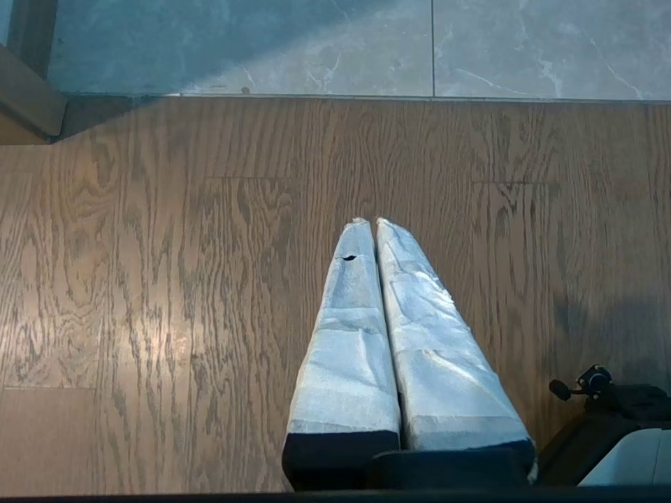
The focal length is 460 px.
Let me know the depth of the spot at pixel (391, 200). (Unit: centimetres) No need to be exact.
67cm.
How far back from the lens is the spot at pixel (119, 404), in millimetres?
615mm.
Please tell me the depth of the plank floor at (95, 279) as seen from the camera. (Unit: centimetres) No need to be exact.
65cm.
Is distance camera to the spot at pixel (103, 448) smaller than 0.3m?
No.
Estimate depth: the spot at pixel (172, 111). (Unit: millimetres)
699mm.
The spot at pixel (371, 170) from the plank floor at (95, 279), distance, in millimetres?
430mm.
